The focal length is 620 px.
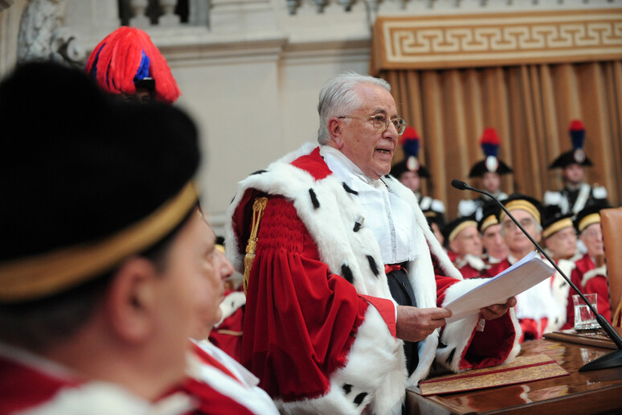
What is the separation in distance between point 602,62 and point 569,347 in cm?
532

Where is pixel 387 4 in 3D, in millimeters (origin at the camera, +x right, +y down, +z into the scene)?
(792, -2093, 6367)

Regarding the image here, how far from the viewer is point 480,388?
1.70 meters

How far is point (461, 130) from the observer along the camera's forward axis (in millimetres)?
6414

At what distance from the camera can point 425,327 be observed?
1931 mm

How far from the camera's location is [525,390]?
1636 mm

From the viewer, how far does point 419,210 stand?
8.40ft

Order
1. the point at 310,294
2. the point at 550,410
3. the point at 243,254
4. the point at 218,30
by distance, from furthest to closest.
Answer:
the point at 218,30 > the point at 243,254 > the point at 310,294 > the point at 550,410

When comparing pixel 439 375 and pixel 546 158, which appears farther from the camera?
pixel 546 158

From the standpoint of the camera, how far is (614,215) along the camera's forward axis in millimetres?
2807

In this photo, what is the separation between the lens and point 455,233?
4941mm

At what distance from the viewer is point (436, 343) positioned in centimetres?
215

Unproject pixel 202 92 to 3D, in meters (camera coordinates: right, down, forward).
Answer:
(-1.04, -1.10, 5.91)

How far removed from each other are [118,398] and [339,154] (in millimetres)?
1907

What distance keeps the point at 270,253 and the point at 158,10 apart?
5502 millimetres

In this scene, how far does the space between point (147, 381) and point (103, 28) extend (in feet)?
19.5

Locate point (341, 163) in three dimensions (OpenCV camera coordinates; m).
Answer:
(0.12, -0.17, 2.39)

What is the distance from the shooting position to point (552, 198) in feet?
19.9

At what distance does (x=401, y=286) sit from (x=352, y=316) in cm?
43

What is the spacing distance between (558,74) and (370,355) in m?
5.56

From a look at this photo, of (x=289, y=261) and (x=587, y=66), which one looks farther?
(x=587, y=66)

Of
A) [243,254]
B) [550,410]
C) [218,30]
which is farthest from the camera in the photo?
[218,30]
